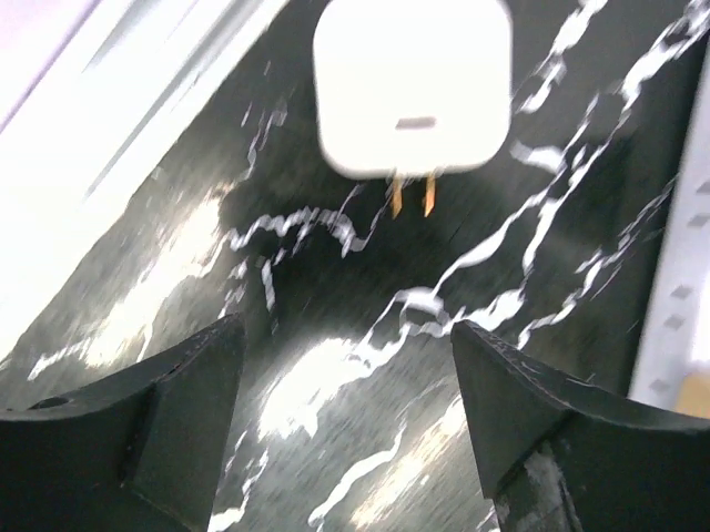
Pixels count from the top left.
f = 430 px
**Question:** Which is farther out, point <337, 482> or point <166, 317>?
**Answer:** point <337, 482>

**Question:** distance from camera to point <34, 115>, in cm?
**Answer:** 14.9 cm

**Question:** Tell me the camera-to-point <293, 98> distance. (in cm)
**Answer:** 15.5 cm

